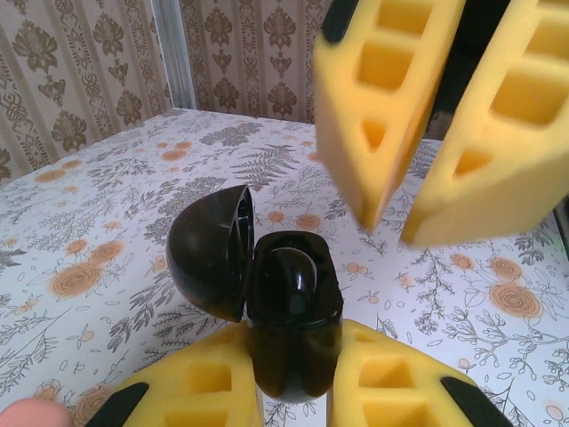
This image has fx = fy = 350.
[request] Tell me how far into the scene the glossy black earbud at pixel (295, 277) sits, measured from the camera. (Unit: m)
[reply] The distance between the lens and the glossy black earbud at pixel (295, 277) is 0.066 metres.
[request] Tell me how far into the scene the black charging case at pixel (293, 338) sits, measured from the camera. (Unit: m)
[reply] The distance between the lens and the black charging case at pixel (293, 338) is 0.064 metres.
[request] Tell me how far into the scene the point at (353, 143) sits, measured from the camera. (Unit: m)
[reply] The distance between the lens and the point at (353, 143) is 0.066 metres.
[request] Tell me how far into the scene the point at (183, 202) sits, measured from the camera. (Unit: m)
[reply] The distance between the lens and the point at (183, 202) is 0.444 metres.
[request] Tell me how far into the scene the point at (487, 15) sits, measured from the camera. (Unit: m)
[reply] The distance between the lens and the point at (487, 15) is 0.100 metres.
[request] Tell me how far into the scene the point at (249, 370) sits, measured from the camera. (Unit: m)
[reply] The distance between the lens and the point at (249, 370) is 0.067 metres.
